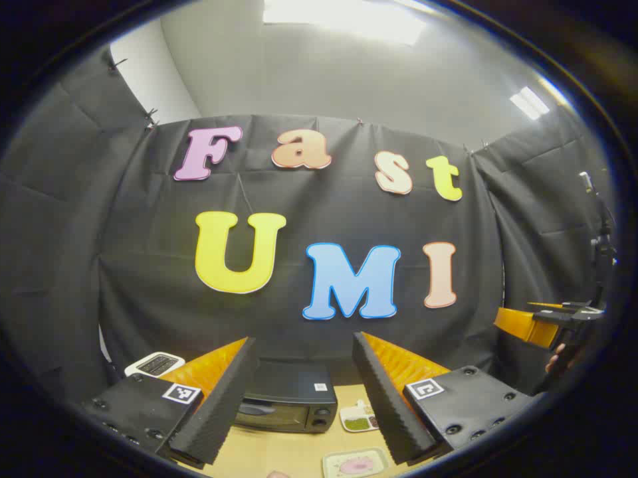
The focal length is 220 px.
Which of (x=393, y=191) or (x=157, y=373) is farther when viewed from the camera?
(x=393, y=191)

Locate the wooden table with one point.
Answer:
(272, 451)

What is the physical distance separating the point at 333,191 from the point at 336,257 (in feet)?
0.96

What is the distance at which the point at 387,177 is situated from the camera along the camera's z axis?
2.870 ft

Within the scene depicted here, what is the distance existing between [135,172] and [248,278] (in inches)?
32.42

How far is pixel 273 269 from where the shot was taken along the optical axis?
0.73 metres

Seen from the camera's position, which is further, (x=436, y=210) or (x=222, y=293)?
(x=436, y=210)

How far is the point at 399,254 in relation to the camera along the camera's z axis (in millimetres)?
800

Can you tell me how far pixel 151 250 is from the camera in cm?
65.2

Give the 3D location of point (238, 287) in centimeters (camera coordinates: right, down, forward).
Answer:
(-28.2, 19.6, 69.0)

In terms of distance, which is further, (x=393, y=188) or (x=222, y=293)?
(x=393, y=188)

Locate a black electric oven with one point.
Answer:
(288, 398)

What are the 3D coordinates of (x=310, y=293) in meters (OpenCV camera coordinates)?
(-0.030, 0.220, 0.736)

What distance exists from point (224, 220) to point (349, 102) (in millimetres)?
1769

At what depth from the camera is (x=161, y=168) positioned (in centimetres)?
73.4

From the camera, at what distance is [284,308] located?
0.71 meters

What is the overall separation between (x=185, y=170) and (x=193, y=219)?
0.921 feet

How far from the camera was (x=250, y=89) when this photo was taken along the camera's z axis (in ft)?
4.96

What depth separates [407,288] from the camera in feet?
2.54
